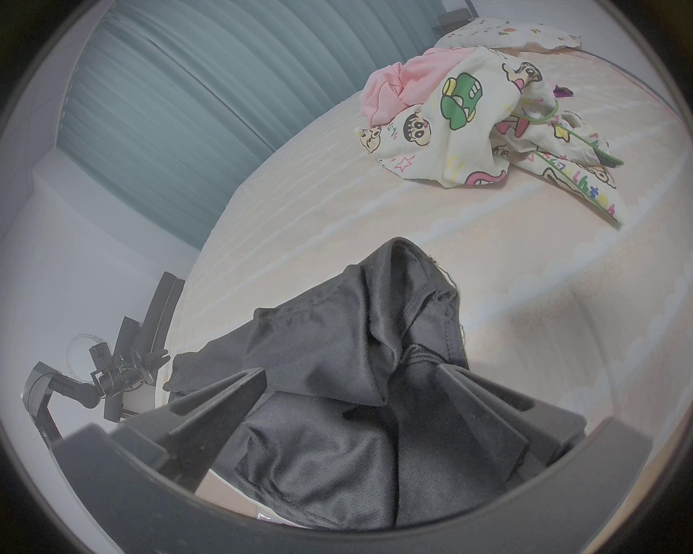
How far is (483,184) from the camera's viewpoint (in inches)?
5.15

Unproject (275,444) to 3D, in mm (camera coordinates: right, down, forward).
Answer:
(-60, 140, 118)

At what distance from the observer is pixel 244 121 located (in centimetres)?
104.2

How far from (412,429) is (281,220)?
35.8 centimetres

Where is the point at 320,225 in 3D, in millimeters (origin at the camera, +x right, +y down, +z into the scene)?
(-36, -71, 250)

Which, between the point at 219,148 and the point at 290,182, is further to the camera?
the point at 219,148

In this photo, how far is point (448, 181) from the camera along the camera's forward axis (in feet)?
0.491

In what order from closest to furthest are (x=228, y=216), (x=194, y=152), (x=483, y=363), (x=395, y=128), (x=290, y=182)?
(x=483, y=363) → (x=395, y=128) → (x=290, y=182) → (x=228, y=216) → (x=194, y=152)

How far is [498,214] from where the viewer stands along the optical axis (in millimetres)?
122

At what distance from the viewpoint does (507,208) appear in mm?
119

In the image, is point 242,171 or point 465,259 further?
point 242,171

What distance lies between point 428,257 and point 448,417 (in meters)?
0.108

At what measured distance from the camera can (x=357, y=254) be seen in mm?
187

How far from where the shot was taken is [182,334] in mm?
449

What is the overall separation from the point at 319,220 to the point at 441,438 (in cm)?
26.5

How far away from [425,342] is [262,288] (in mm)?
232

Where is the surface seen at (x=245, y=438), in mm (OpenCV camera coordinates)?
(-94, 151, 127)

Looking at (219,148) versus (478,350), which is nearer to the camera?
(478,350)

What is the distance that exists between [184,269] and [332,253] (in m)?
2.561

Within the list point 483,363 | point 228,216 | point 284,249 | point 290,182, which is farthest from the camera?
point 228,216

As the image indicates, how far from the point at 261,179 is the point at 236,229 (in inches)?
14.30

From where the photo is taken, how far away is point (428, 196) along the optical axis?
0.554ft

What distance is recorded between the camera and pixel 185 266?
6.121ft
